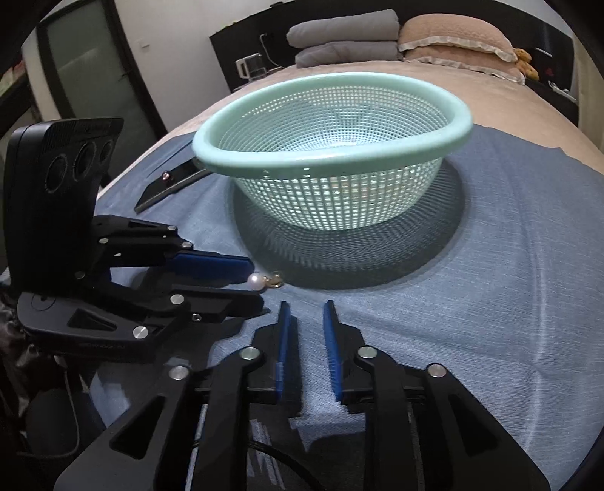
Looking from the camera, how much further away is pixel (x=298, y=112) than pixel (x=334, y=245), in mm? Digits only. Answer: 68
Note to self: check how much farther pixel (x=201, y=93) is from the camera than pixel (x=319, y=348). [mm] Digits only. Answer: 1489
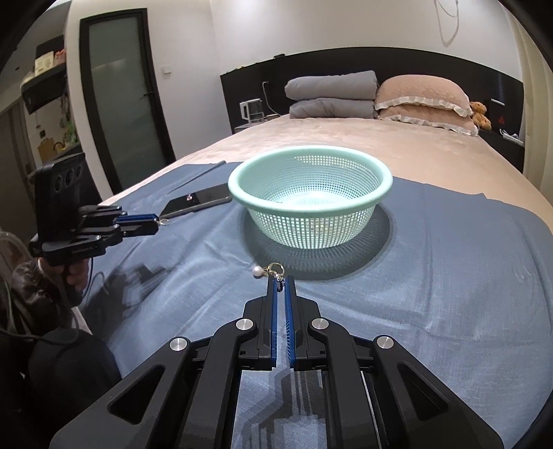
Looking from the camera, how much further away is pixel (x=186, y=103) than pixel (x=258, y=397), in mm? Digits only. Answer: 1584
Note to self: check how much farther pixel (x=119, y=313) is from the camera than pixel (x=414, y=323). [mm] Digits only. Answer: 59
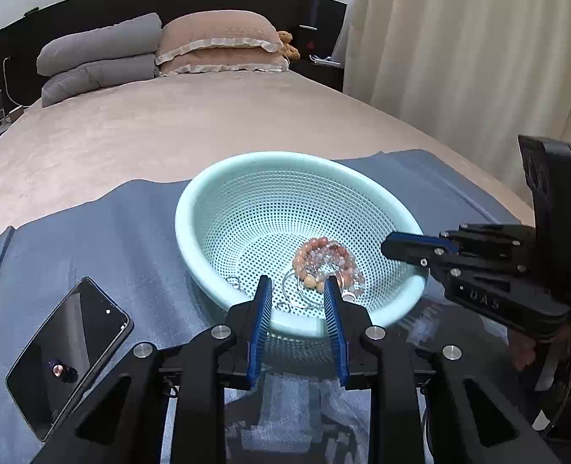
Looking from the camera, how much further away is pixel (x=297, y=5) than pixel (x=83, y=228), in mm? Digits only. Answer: 1028
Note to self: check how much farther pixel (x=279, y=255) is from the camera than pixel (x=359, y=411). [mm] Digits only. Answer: 105
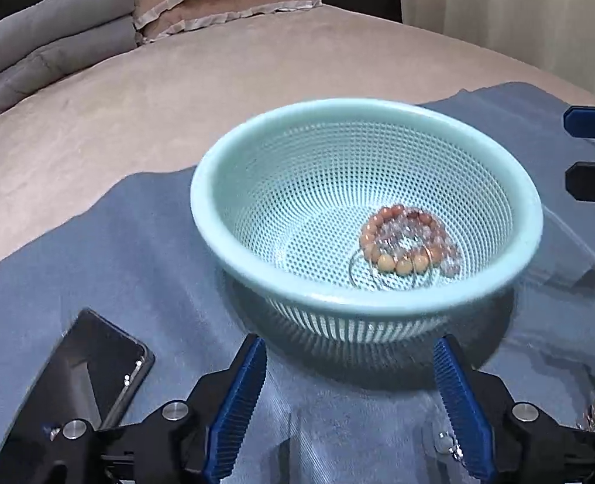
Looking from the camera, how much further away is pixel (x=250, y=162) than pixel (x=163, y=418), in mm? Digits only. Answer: 177
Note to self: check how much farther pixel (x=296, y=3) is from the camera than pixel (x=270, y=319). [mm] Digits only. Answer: 911
